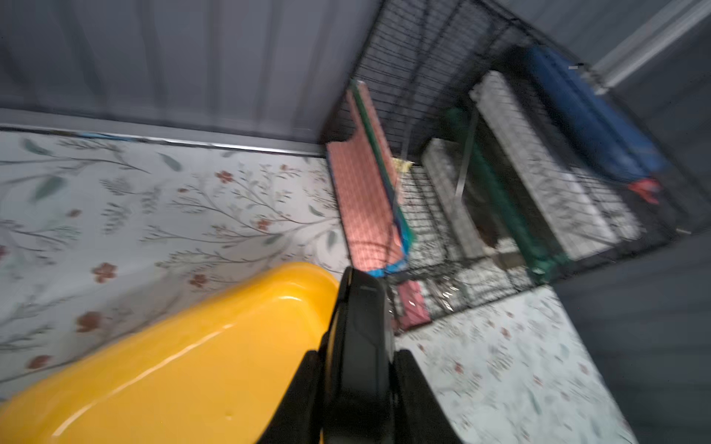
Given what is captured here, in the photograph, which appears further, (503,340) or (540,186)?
(503,340)

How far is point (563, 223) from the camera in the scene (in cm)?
30.8

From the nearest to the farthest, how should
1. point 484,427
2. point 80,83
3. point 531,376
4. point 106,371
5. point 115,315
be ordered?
point 106,371, point 115,315, point 80,83, point 484,427, point 531,376

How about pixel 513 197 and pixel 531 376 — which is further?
pixel 531 376

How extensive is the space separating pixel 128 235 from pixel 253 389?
7.31 inches

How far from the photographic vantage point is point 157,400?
20.0cm

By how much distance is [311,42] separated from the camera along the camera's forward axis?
0.975ft

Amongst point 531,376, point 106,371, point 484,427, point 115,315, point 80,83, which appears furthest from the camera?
point 531,376

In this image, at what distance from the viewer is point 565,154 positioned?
299 mm

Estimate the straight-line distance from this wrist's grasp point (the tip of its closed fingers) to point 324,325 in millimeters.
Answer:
192

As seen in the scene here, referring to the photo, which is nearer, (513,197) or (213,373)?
(213,373)

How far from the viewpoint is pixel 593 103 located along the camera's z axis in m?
0.270

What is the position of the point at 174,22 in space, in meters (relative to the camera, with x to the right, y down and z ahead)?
(-0.177, -0.184, 0.246)

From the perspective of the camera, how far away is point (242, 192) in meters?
0.318

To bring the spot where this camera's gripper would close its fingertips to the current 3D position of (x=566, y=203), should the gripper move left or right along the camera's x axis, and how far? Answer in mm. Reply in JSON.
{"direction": "right", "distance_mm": 257}

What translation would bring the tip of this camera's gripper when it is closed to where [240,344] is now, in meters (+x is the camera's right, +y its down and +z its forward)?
(-0.111, 0.061, 0.146)

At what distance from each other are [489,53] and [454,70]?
0.052 meters

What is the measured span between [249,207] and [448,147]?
0.377m

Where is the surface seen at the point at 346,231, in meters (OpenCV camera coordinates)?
(-0.011, 0.013, 0.352)

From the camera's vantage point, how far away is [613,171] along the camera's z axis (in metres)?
0.260

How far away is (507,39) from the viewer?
35.4 centimetres

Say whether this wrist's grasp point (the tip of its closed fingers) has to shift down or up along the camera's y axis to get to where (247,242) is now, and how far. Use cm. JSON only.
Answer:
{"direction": "up", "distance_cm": 2.7}

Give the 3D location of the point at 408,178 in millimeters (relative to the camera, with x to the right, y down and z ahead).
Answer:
(101, -77, 473)

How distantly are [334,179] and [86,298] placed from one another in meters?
0.290

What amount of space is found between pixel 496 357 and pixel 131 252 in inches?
18.99

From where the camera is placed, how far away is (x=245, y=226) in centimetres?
29.9

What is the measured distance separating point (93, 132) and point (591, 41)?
731 mm
